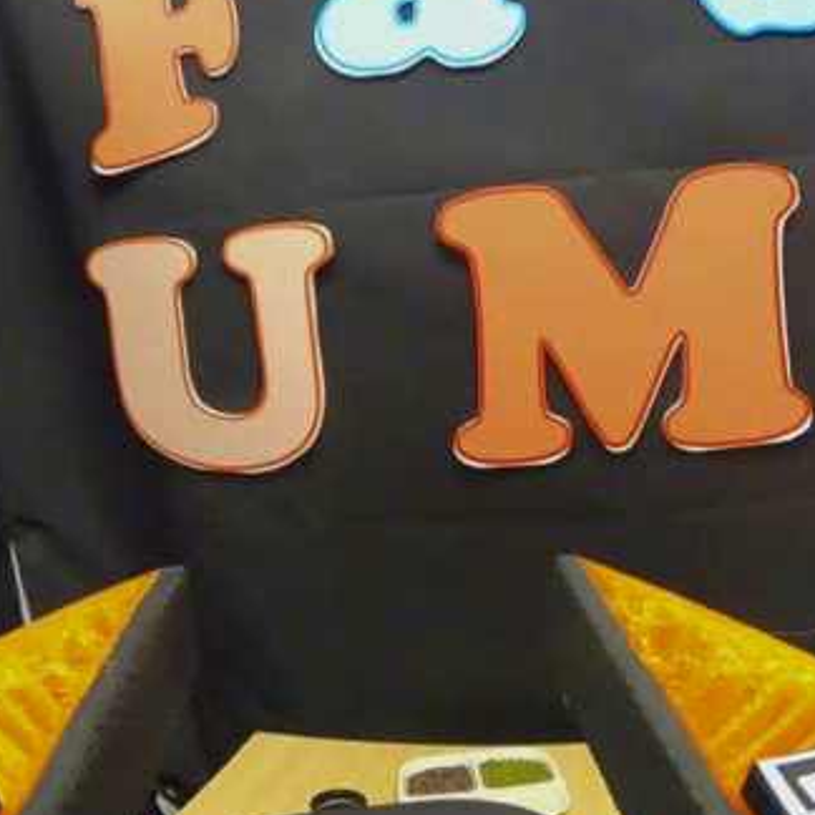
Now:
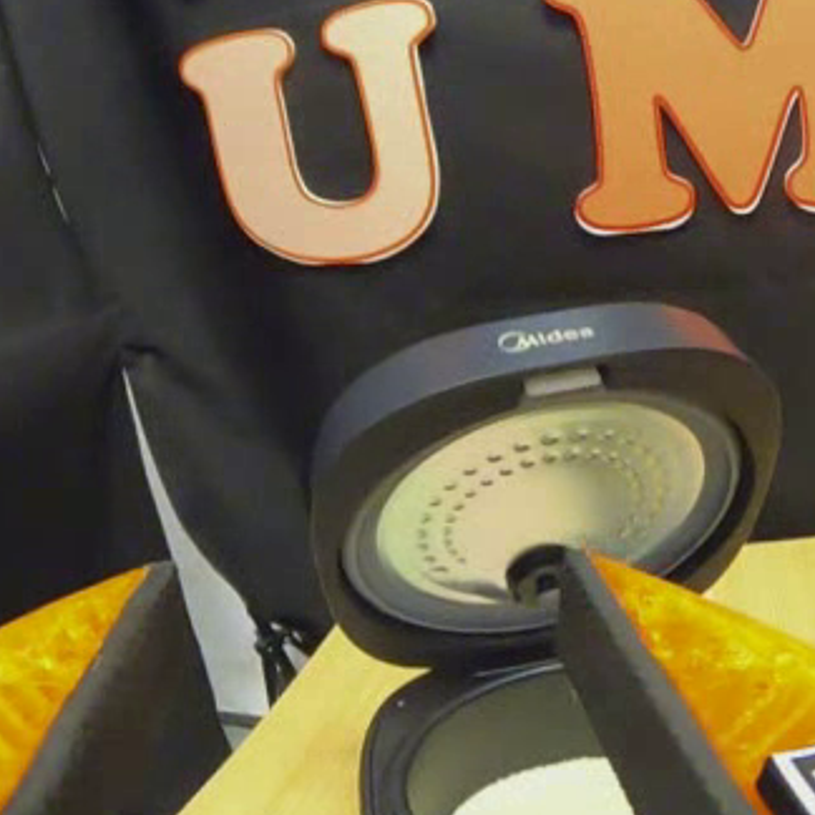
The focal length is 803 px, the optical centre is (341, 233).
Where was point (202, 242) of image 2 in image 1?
[96, 432]
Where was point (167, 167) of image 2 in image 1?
[67, 357]
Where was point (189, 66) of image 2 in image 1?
[95, 265]
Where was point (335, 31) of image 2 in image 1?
[236, 249]
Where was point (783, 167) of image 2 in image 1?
[662, 408]
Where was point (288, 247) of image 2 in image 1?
[176, 450]
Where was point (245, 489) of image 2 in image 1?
hidden
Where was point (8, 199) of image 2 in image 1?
out of view
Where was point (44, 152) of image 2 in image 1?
out of view
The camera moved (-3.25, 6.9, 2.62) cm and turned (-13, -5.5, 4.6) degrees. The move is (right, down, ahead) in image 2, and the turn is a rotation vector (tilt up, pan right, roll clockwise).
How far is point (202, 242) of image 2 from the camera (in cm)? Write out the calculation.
In image 1: (96, 432)
Lens distortion: too large to triangulate
Estimated depth ≈ 108.9 cm
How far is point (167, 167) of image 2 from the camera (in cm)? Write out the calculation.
In image 1: (67, 357)
Lens distortion: too large to triangulate
Estimated depth ≈ 108.0 cm
